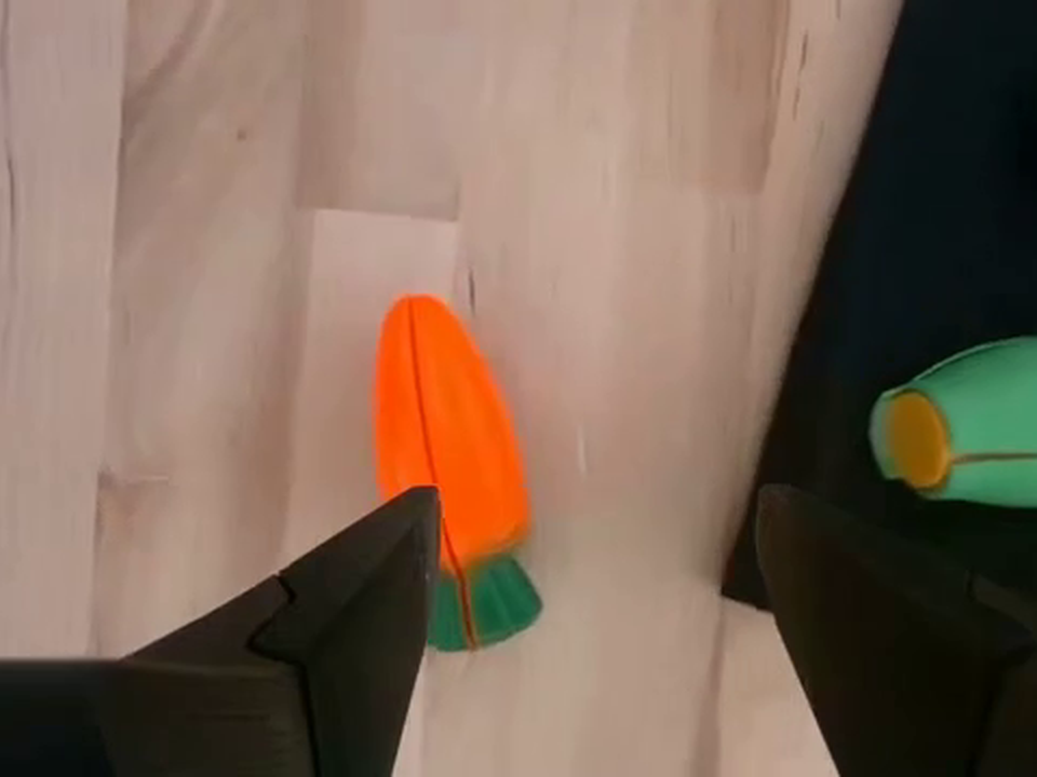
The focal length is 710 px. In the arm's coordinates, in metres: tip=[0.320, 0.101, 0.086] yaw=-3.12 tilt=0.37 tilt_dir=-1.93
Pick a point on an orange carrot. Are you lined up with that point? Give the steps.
Orange carrot: at (446, 458)
Going straight down, the gripper lands at: (532, 451)
Gap right in the picture ≈ -0.025 m
Gap up in the picture ≈ 0.002 m
Picture right, in the arm's axes = (cos(yaw), sin(yaw)) = (cos(-3.12), sin(-3.12)) = (-1.000, -0.022)
Picture up, in the arm's axes = (-sin(yaw), cos(yaw)) = (0.022, -1.000)
Move = gap right · picture right + gap up · picture up = -0.025 · (-1.000, -0.022) + 0.002 · (0.022, -1.000) = (0.025, -0.001) m
Goal = tip + move = (0.320, 0.101) + (0.025, -0.001) = (0.345, 0.100) m
Distance to move = √(0.025² + (-0.001)²) = 0.025 m
Lined up (within 0.02 m)? 0.025 ≥ 0.02, so no
